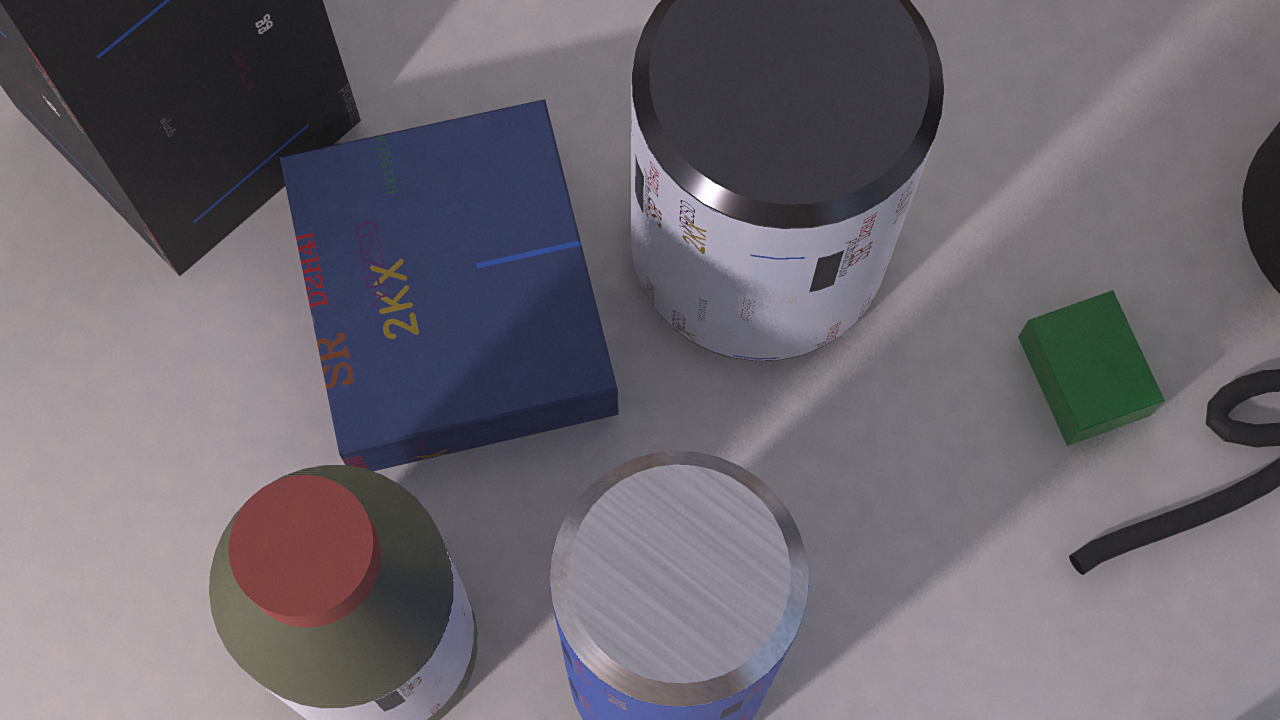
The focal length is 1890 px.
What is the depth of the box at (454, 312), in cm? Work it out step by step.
True size ~ 9.2 cm
Edges: (414, 127), (483, 445)
Size in pixels = sqrt((483 - 414)**2 + (445 - 127)**2) = 325 px
Distance = focal length * true size / size in pixels = 1890 * 9.2 / 325 = 53.5 cm
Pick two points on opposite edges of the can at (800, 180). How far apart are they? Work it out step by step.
True size ~ 7.4 cm
Edges: (631, 180), (918, 180)
Size in pixels = 918 - 631 = 287 px
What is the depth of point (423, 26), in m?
0.57
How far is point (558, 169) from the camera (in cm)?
52.8
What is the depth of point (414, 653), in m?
0.42
